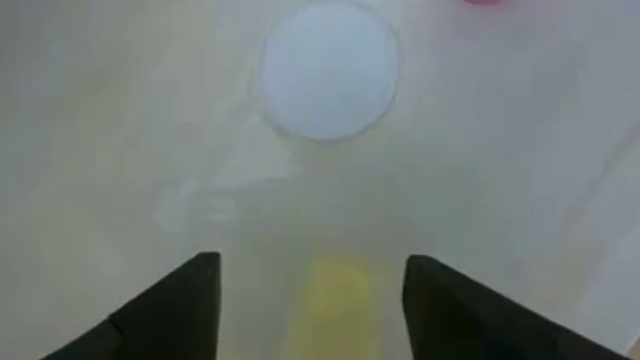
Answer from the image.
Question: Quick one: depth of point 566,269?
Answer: 0.164 m

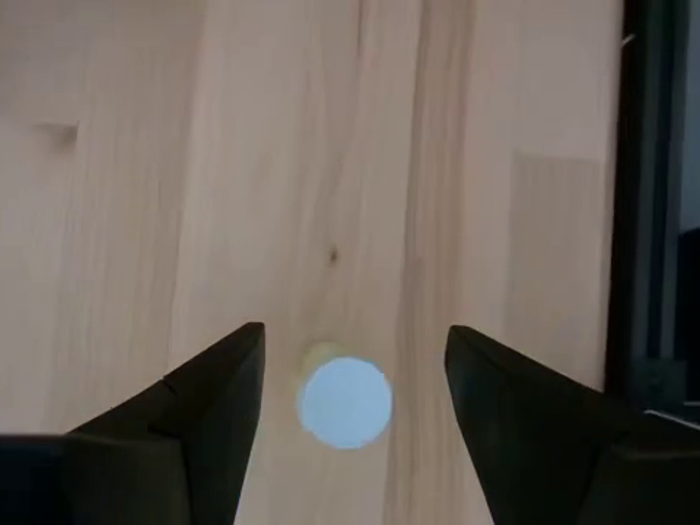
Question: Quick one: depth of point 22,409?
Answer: 0.183 m

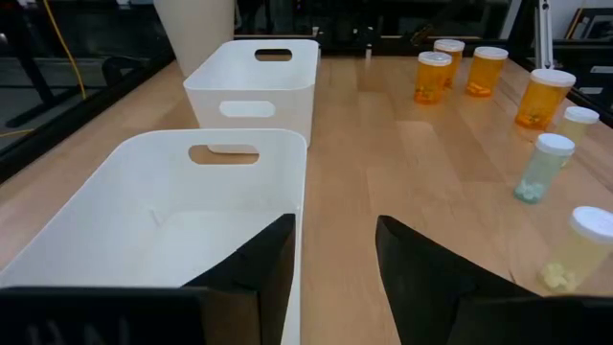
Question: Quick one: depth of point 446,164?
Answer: 0.357 m

